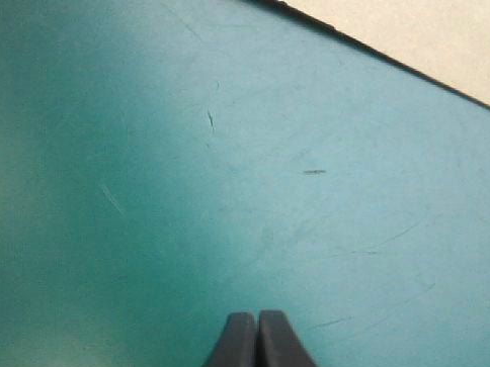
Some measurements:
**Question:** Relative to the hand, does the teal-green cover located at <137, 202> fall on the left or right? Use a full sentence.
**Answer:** To center on the teal-green cover located at <137, 202>, the arm must translate left.

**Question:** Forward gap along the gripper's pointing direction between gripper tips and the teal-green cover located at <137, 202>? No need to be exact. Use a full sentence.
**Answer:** The along-axis distance from the fingertips to the teal-green cover located at <137, 202> works out to 11cm.

